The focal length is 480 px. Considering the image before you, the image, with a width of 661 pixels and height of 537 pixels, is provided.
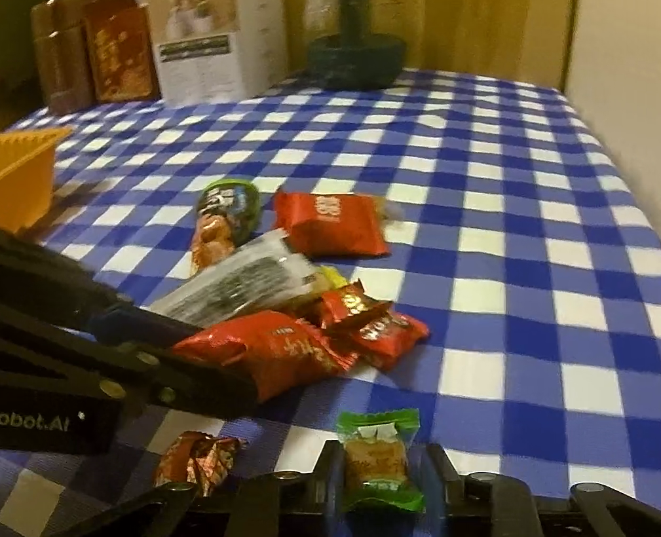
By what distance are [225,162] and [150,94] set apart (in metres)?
0.341

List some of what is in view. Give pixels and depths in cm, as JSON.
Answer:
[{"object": "green-wrapped candy", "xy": [381, 458], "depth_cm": 13.7}, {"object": "worktop", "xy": [515, 251], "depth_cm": 28.3}]

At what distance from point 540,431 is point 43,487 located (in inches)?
8.24

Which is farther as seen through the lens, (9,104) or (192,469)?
(9,104)

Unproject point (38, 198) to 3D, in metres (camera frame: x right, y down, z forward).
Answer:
(-0.266, -0.072, 0.388)

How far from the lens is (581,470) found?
0.516ft

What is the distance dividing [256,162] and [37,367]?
0.342 metres

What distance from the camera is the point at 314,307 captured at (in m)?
0.221

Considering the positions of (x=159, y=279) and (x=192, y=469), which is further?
(x=159, y=279)

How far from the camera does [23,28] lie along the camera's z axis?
800mm

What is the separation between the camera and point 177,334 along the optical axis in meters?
0.183

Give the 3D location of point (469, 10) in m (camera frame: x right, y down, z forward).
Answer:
(0.180, -0.367, 0.597)

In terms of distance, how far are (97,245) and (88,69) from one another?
50.9 centimetres

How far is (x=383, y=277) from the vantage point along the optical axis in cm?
26.8

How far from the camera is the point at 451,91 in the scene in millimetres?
589

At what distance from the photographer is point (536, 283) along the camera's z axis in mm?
256

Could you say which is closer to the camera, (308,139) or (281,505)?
(281,505)

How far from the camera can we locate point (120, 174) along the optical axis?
44.0 centimetres
